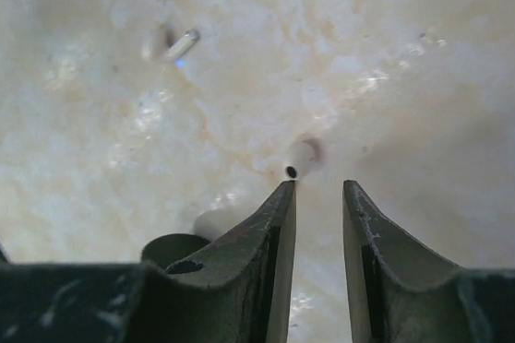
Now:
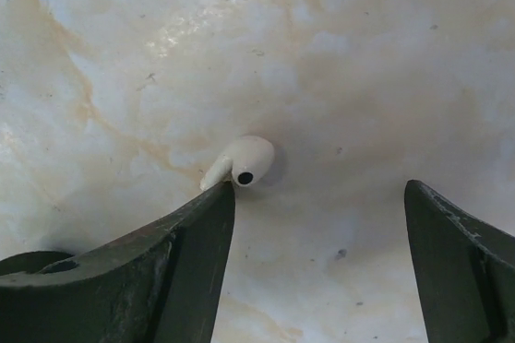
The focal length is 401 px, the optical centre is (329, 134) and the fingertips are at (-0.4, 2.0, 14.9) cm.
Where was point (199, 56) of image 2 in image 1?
[262, 88]
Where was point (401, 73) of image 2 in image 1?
[402, 77]
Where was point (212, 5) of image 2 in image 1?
[266, 52]
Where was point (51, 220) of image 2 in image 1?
[192, 213]
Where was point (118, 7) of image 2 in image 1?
[216, 64]
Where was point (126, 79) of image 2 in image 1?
[224, 110]
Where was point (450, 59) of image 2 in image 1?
[441, 58]
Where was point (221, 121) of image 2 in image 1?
[280, 132]
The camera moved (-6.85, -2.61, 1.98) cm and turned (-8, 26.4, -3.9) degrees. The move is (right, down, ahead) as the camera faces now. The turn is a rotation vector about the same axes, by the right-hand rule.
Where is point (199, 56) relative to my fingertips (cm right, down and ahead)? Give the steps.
Match in image 1: (262, 88)
Lens distortion: small
With the camera's turn undone = (262, 88) rotated by (8, -26.4, 3.9) degrees = (39, -1)
Parallax in x = 39 − 199 = -160 px
Pixels from centre = 39 − 329 = -290 px
Depth = (focal length × move right − pixels from centre × move ahead) / parallax = (401 × (-6.85) − (-290) × 1.98) / (-160) = (-2746.85 − (-574.2)) / (-160) = -2172.65 / (-160) = 13.6 cm
Right of the camera = (x − centre x) × depth / focal length = (199 − 329) × 13.6 / 401 = -4.4 cm
Down from the camera = (y − centre y) × depth / focal length = (56 − 134) × 13.6 / 401 = -2.6 cm
From the fingertips = (right, down, depth) − fingertips = (-4.4, -2.6, 13.6) − (-0.4, 2.0, 14.9) = (-4.0, -4.6, -1.3) cm
Between the fingers? no
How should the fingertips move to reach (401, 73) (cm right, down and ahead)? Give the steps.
Match in image 1: (402, 77)
Lens distortion: small
With the camera's turn undone = (402, 77) rotated by (8, -26.4, 3.9) degrees = (219, 14)
Parallax in x = 219 − 401 = -182 px
Pixels from centre = 219 − 329 = -110 px
Depth = (focal length × move right − pixels from centre × move ahead) / parallax = (401 × (-6.85) − (-110) × 1.98) / (-182) = (-2746.85 − (-217.8)) / (-182) = -2529.05 / (-182) = 13.9 cm
Right of the camera = (x − centre x) × depth / focal length = (401 − 329) × 13.9 / 401 = 2.5 cm
Down from the camera = (y − centre y) × depth / focal length = (73 − 134) × 13.9 / 401 = -2.1 cm
From the fingertips = (right, down, depth) − fingertips = (2.5, -2.1, 13.9) − (-0.4, 2.0, 14.9) = (2.9, -4.1, -1.0) cm
Between the fingers? no
